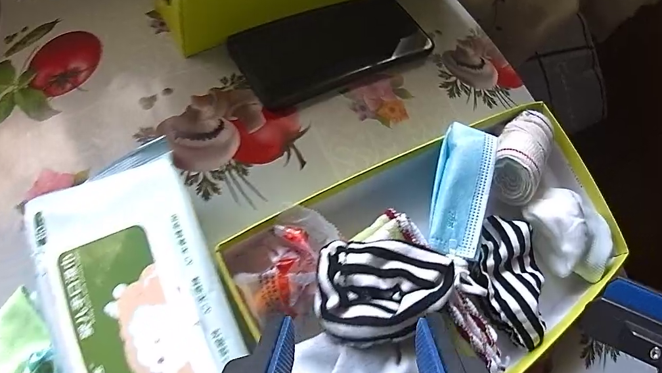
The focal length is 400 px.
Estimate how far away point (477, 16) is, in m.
0.402
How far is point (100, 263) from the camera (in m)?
0.152
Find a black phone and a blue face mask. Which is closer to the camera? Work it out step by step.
Black phone: at (297, 58), depth: about 28.1 cm
Blue face mask: at (461, 176), depth: about 23.8 cm
Depths: 23.8 < 28.1
Answer: blue face mask
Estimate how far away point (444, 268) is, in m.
0.200
